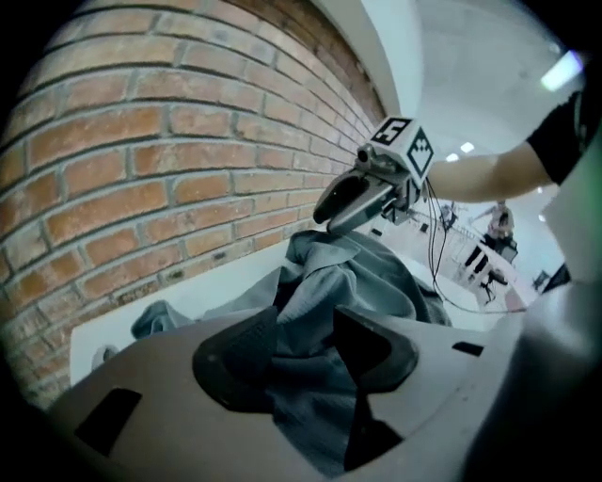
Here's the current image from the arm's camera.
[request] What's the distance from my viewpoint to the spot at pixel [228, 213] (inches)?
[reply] Somewhere near 11.6 inches.
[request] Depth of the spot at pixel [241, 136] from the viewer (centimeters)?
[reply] Roughly 23.5 centimeters.
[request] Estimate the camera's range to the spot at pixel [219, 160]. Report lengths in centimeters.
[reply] Looks like 22.8 centimeters.
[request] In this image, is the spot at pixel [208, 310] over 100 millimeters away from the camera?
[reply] Yep
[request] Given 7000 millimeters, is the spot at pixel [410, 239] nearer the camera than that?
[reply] Yep
